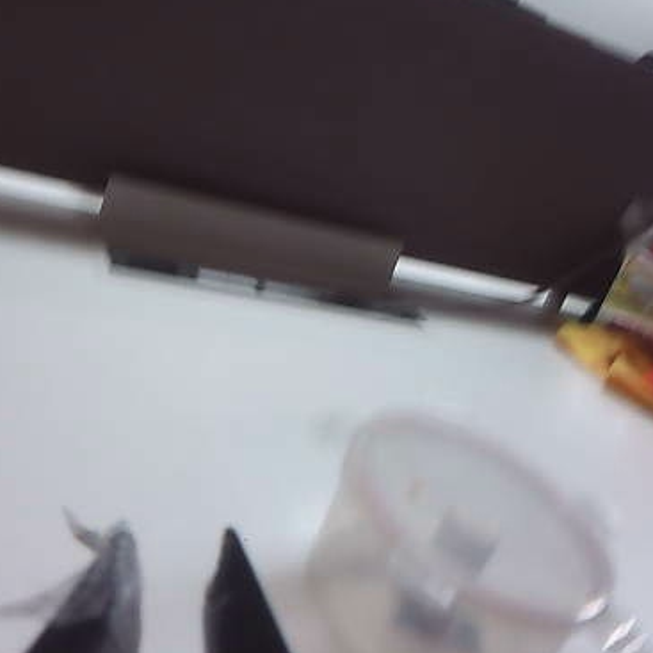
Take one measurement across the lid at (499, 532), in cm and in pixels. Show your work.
True span ≈ 15.9 cm
Opposite edges: (347, 456), (609, 587)
Span in pixels = √((609 - 347)² + (587 - 456)²) = 293 px
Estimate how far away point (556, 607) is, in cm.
42.3
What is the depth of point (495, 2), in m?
0.86
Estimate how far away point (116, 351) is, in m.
0.62
